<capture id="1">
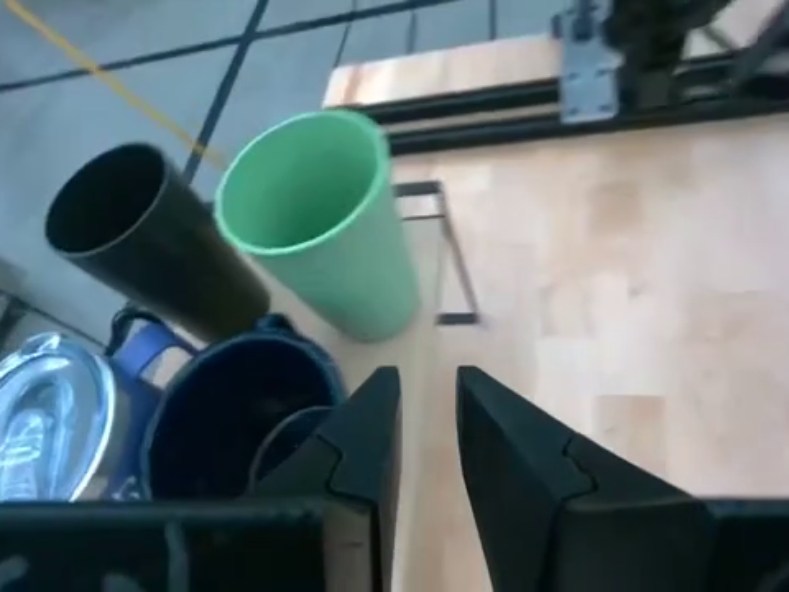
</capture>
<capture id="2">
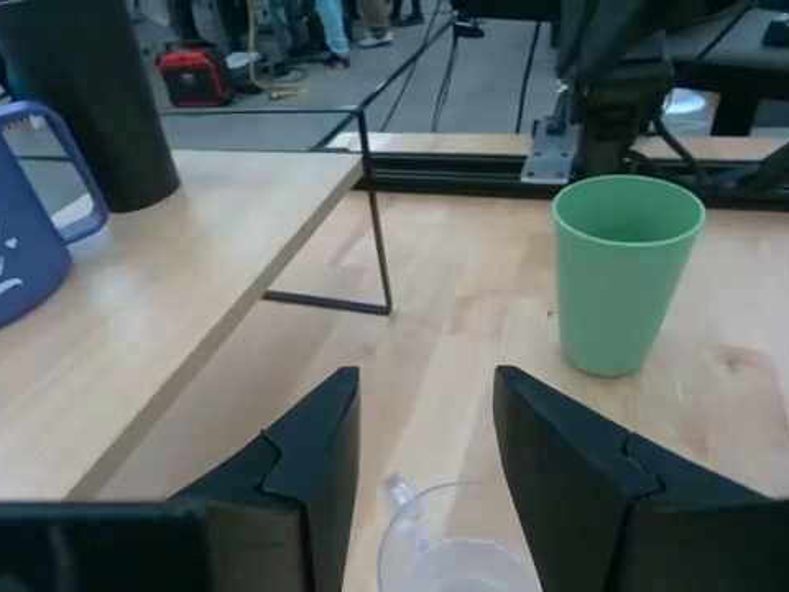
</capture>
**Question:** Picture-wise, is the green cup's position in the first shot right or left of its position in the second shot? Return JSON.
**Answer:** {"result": "left"}

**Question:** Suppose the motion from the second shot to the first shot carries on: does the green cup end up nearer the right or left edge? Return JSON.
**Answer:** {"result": "left"}

